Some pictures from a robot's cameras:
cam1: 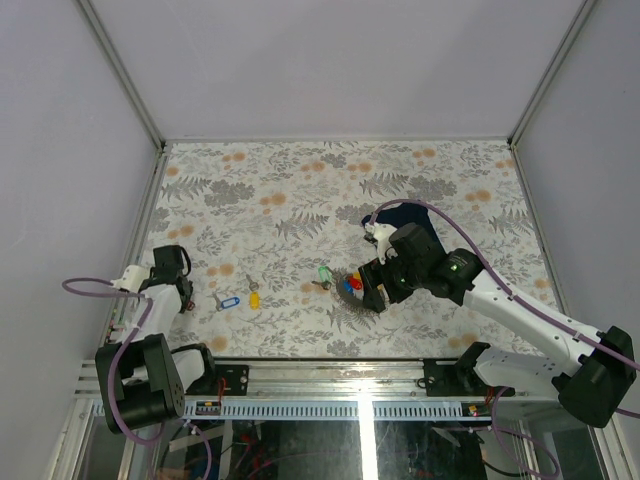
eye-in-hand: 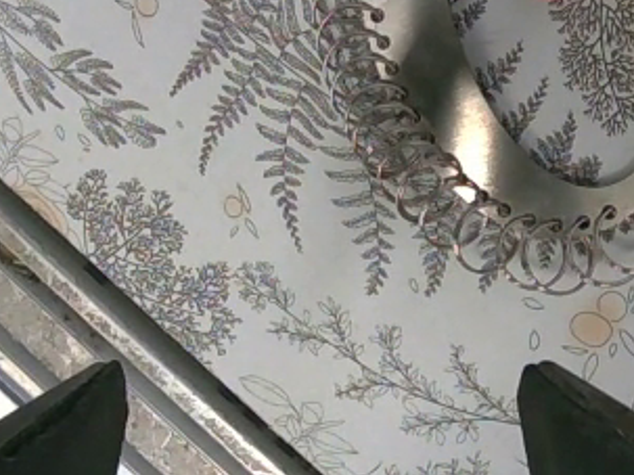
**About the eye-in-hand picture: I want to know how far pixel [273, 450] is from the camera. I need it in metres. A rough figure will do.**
~0.30 m.

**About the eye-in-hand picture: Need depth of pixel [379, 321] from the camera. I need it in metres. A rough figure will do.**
~0.28 m.

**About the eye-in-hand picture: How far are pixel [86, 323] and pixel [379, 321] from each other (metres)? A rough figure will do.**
~0.12 m.

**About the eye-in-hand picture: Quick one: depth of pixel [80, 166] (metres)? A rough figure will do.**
~0.30 m.

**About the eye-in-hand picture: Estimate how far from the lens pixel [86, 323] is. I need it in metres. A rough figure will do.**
~0.32 m.

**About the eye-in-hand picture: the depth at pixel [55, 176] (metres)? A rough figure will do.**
~0.31 m.

